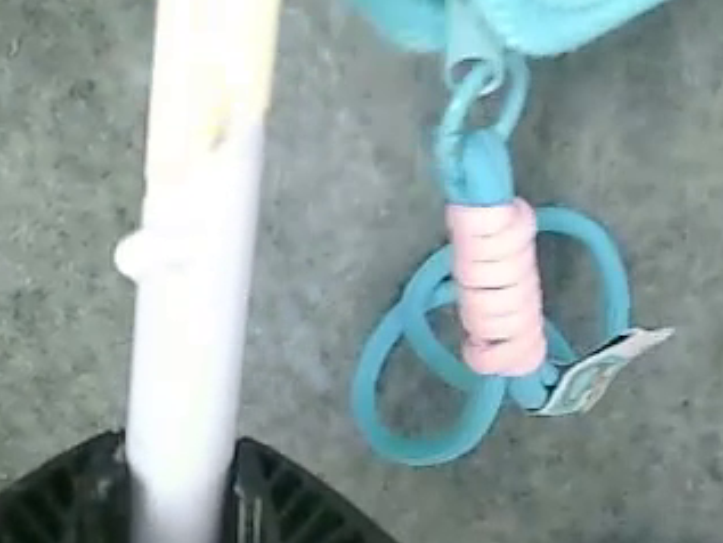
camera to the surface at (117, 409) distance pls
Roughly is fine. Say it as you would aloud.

twenty-three centimetres

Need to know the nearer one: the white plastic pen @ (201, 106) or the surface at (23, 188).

the white plastic pen @ (201, 106)

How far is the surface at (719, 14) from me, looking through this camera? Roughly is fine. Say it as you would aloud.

twenty-five centimetres

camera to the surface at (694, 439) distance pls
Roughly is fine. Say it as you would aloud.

twenty-seven centimetres

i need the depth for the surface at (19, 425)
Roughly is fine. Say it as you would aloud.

twenty-three centimetres

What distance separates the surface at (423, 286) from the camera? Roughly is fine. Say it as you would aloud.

twenty-four centimetres

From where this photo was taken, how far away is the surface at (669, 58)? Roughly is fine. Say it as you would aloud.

twenty-five centimetres

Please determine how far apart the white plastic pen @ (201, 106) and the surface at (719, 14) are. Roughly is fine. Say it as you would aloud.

seventeen centimetres

